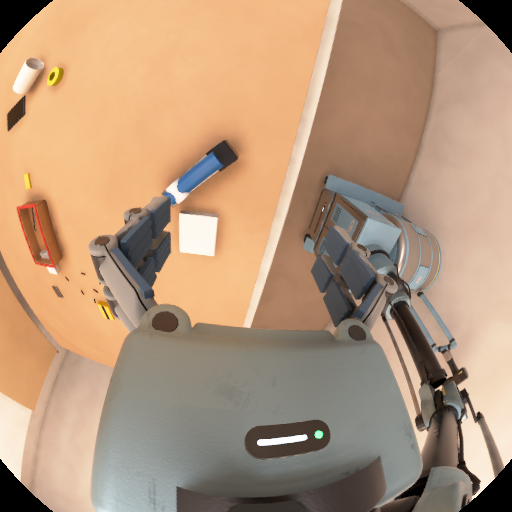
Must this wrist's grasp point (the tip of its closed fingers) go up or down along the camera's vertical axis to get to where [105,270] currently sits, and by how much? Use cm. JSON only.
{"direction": "down", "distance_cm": 2.0}

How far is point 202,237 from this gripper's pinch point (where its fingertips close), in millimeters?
276

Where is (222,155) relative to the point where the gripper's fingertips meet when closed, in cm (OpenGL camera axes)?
(-4.8, 14.6, -13.4)

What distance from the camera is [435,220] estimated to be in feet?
3.005

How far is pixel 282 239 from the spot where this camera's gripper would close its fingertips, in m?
1.298

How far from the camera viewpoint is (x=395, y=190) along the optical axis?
121.4 centimetres

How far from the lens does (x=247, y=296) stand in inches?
21.08

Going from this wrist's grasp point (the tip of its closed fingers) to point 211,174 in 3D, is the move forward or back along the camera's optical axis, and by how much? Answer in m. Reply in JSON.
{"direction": "forward", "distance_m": 0.148}

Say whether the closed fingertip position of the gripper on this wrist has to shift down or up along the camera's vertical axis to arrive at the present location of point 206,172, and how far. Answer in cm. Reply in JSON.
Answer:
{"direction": "up", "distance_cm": 11.7}

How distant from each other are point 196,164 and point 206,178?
29 millimetres

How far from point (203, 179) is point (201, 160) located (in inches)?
1.26

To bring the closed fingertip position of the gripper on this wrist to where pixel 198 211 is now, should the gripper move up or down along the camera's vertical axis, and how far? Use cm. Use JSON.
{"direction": "up", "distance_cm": 7.8}

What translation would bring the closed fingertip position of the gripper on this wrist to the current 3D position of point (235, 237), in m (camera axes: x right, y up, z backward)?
(-0.039, 0.027, -0.279)

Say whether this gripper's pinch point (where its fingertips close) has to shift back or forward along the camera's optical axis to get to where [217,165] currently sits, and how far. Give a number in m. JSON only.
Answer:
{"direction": "forward", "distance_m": 0.131}

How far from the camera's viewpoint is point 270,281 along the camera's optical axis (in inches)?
65.25

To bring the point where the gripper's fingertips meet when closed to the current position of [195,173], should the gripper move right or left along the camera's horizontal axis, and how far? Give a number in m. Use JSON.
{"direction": "left", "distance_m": 0.090}

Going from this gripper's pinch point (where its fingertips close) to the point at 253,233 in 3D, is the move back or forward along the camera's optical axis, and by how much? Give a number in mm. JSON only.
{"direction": "forward", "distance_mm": 276}

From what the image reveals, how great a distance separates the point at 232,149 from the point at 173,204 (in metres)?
0.138

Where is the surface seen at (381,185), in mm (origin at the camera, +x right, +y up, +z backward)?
(934, 525, -1195)

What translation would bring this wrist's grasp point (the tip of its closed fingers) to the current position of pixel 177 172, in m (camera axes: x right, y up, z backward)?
(-0.146, 0.147, -0.188)
